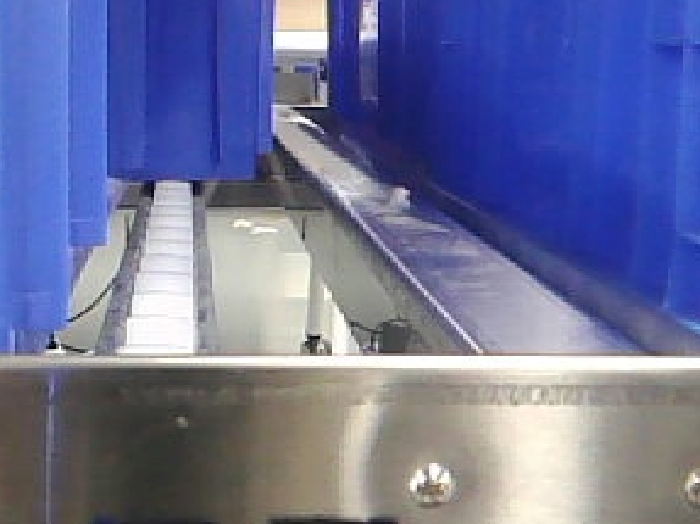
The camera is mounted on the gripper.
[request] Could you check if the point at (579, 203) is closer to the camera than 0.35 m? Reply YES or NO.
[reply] NO.
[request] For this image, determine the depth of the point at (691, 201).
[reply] 0.363 m.
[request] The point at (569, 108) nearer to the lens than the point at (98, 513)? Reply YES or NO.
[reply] NO.
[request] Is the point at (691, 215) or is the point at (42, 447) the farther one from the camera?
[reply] The point at (691, 215).
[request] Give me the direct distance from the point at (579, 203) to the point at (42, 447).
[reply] 0.269 m.
